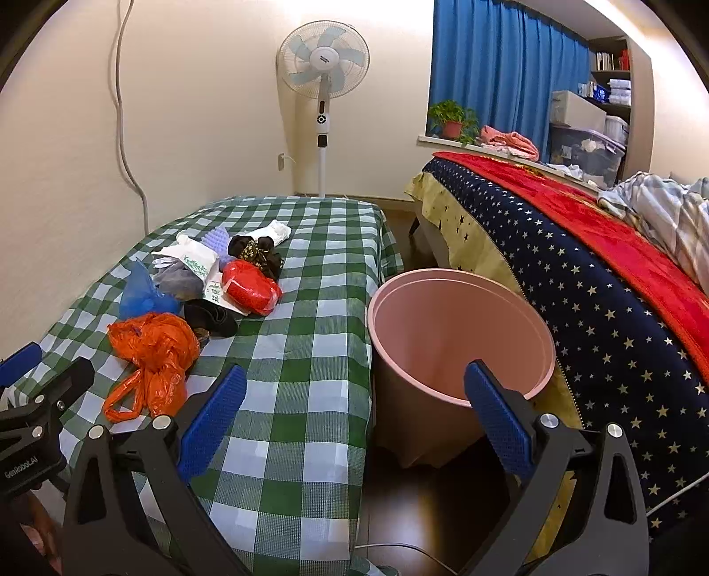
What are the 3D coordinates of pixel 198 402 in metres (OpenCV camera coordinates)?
(-0.051, 0.036, 0.073)

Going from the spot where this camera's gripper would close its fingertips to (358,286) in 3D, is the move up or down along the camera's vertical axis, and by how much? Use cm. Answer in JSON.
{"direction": "up", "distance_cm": 4.2}

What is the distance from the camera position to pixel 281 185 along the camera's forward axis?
1359 millimetres

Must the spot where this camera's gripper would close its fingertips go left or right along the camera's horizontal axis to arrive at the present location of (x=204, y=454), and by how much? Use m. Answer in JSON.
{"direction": "left", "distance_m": 0.047}

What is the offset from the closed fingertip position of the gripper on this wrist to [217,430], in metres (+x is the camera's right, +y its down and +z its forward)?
(-0.047, 0.010, -0.055)

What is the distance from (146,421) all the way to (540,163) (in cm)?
220.5

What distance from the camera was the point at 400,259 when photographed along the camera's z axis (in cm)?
67.7

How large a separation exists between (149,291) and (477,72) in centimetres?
254.6

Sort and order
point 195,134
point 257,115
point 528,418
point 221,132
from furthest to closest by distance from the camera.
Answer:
point 257,115, point 221,132, point 195,134, point 528,418

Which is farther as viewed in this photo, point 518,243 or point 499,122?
point 499,122

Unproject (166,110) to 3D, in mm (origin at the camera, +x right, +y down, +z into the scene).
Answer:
(-420, -405, 396)

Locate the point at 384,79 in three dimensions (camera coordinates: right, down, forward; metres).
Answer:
(0.173, -1.205, 1.199)

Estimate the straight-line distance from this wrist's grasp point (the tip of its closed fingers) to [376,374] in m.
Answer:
0.167

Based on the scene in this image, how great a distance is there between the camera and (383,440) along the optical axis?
387 millimetres

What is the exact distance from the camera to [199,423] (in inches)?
2.51

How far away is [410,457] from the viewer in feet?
1.199

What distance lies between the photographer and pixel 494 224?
45.2 cm

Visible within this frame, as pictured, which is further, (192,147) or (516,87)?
(516,87)

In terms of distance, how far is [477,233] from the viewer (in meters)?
0.517

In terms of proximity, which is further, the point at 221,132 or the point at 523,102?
the point at 523,102

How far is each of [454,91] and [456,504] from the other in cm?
245.0

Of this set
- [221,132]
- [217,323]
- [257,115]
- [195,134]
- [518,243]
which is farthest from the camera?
[257,115]

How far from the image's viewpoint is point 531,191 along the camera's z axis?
42.5cm

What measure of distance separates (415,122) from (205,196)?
1.265 m

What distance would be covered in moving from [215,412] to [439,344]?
1.418 ft

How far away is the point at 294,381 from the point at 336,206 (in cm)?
46.7

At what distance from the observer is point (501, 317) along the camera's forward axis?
1.229ft
